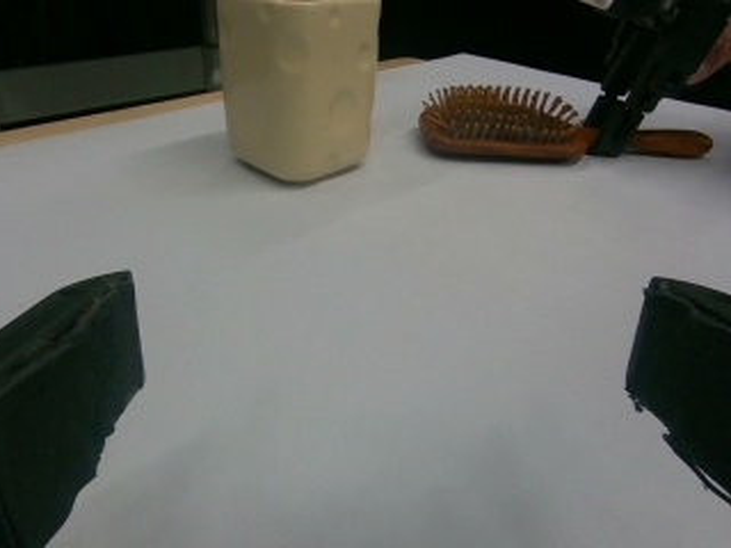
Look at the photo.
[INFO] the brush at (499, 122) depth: 40.3 cm.
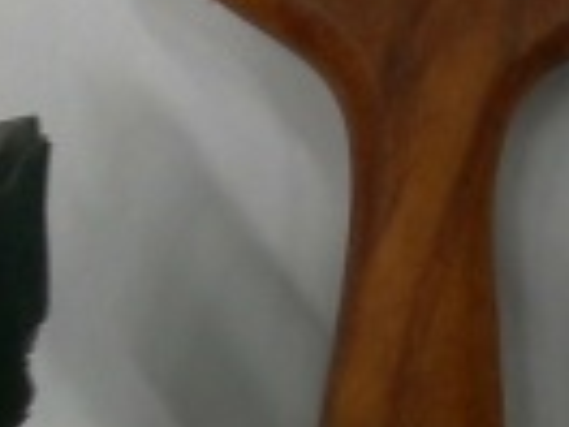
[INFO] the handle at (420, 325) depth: 11.0 cm.
